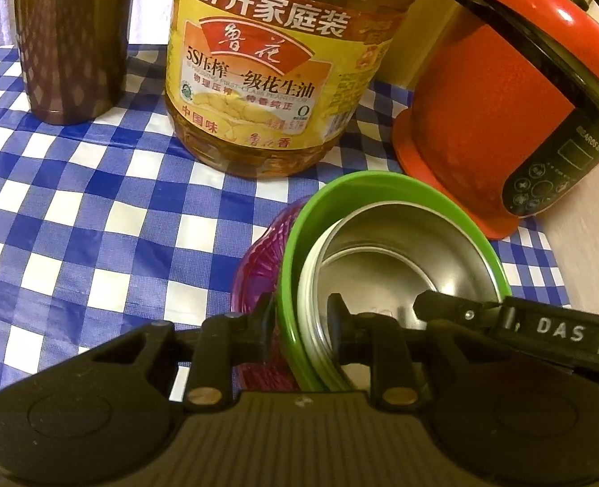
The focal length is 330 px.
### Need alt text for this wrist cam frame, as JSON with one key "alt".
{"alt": "A black gripper over nested bowls on a checked tablecloth, with a bottle and a kitchen appliance behind"}

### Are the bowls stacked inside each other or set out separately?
They're stacked inside each other.

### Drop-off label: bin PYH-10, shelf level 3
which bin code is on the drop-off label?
The bin code is PYH-10.

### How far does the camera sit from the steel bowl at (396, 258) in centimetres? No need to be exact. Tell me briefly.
About 19 centimeters.

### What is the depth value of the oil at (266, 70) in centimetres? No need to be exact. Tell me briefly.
Looks like 18 centimeters.

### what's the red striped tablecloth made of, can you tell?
The tablecloth is blue and white checked, not red striped, and it looks like plastic, though I can't be sure.

